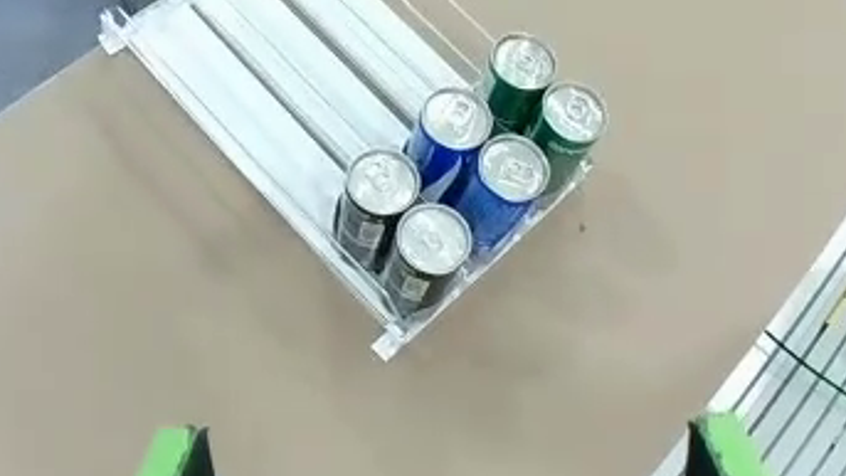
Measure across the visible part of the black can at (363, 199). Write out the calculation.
Real span ≈ 4.4 cm
Endpoints: (343, 188), (398, 220)
Span in pixels = √((398 - 343)² + (220 - 188)²) = 64 px
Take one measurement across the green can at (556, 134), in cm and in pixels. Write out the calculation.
Real span ≈ 4.3 cm
Endpoints: (535, 124), (588, 150)
Span in pixels = √((588 - 535)² + (150 - 124)²) = 59 px
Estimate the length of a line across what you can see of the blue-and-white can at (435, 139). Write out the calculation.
Real span ≈ 4.7 cm
Endpoints: (414, 128), (473, 159)
Span in pixels = √((473 - 414)² + (159 - 128)²) = 67 px
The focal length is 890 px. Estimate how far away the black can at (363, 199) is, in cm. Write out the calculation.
Distance from the camera = focal length · real span / span in pixels = 890 · 4.4 / 64 = 61.2 cm
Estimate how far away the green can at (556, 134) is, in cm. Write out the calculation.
Distance from the camera = focal length · real span / span in pixels = 890 · 4.3 / 59 = 64.9 cm
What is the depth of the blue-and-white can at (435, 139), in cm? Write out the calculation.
Distance from the camera = focal length · real span / span in pixels = 890 · 4.7 / 67 = 62.4 cm
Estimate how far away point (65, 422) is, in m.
0.605
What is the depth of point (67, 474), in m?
0.589
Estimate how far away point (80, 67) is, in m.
0.737
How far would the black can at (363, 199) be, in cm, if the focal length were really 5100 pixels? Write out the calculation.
Distance from the camera = focal length · real span / span in pixels = 5100 · 4.4 / 64 = 350.6 cm
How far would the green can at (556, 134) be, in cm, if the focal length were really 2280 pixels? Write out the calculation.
Distance from the camera = focal length · real span / span in pixels = 2280 · 4.3 / 59 = 166.2 cm
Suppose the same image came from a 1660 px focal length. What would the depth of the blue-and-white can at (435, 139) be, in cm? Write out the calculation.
Distance from the camera = focal length · real span / span in pixels = 1660 · 4.7 / 67 = 116.4 cm
